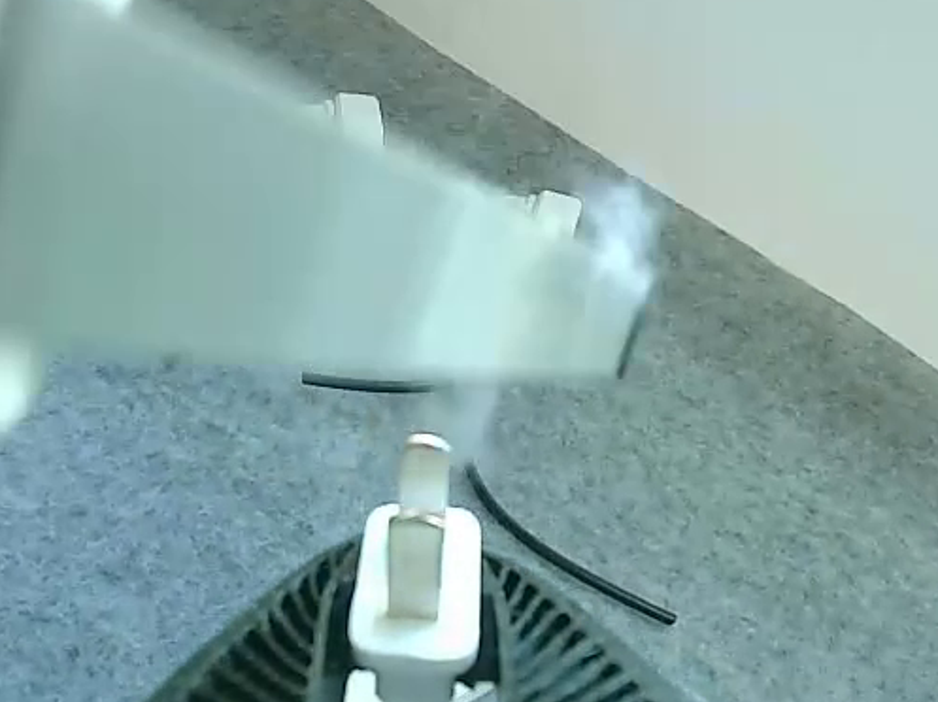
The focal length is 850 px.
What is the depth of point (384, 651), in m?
0.10
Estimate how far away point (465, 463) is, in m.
0.31
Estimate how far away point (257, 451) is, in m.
0.29
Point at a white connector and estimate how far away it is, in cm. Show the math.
Position in the image: (416, 625)
Edge pixels: (354, 603), (480, 609)
Size in the image = sqrt((480 - 354)^2 + (609 - 603)^2) = 126 px
Real size: about 1.6 cm
Depth = focal length * real size / size in the image = 850 * 1.6 / 126 = 10.8 cm
